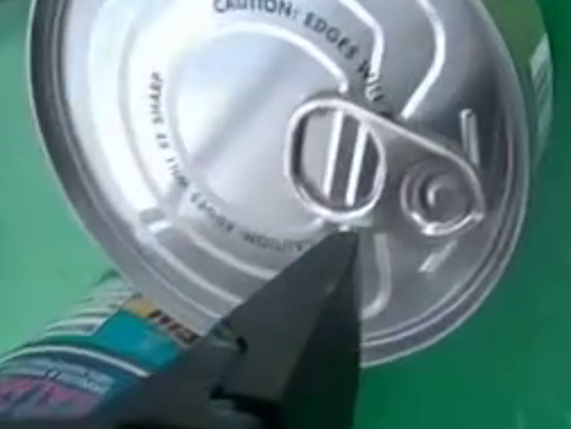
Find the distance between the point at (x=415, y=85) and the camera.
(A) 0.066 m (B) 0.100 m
(B)

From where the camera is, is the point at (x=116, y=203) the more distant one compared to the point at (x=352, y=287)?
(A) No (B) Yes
(B)

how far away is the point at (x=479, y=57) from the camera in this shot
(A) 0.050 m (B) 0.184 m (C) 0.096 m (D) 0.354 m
(C)

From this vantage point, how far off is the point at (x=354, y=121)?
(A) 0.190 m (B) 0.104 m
(B)

